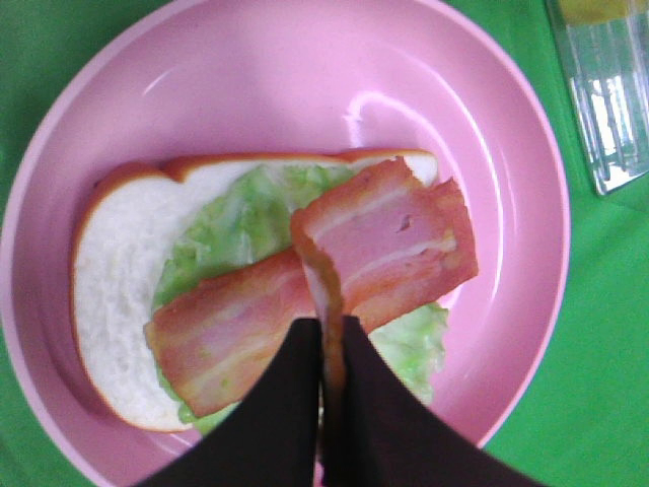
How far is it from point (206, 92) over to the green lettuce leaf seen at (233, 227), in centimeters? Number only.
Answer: 4.9
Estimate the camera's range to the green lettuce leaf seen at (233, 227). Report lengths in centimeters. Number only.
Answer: 16.6
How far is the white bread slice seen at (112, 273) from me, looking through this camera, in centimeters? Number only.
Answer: 16.0
